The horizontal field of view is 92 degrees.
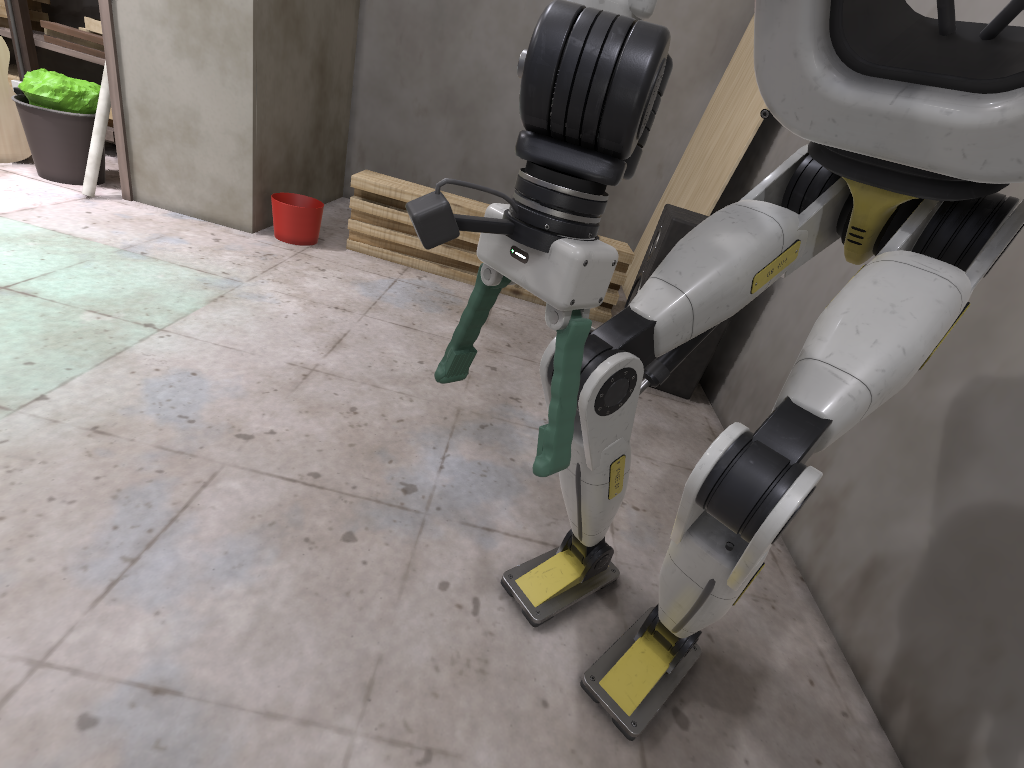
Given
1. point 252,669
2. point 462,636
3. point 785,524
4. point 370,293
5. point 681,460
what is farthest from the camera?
point 370,293

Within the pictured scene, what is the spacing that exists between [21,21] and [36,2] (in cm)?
43.7

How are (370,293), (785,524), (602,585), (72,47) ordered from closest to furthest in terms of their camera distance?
1. (785,524)
2. (602,585)
3. (370,293)
4. (72,47)

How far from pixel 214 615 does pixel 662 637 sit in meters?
0.68

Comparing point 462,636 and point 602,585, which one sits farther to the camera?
point 602,585

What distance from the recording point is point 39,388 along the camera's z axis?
1008mm

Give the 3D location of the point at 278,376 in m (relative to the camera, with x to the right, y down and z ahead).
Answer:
(-0.588, -0.019, 1.252)

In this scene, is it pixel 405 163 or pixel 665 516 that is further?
pixel 405 163

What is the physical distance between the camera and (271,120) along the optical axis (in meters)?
1.95

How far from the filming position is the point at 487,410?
136.8 centimetres

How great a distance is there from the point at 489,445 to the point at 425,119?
2.17 meters

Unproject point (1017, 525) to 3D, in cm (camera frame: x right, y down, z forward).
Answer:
(74.1, 20.7, 72.9)

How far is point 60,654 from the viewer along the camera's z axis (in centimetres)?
63.1

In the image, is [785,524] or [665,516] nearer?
[785,524]

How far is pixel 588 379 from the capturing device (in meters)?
0.55

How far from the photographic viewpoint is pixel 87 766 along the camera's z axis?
21.63 inches

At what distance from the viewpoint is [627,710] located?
28.88 inches

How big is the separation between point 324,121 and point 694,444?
2.25 metres

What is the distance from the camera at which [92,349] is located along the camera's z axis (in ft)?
3.79

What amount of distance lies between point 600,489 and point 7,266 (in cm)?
170.5

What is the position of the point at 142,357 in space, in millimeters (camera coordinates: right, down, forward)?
(-874, -63, 1176)

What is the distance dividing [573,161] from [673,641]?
74.2cm

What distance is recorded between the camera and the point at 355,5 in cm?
240.0
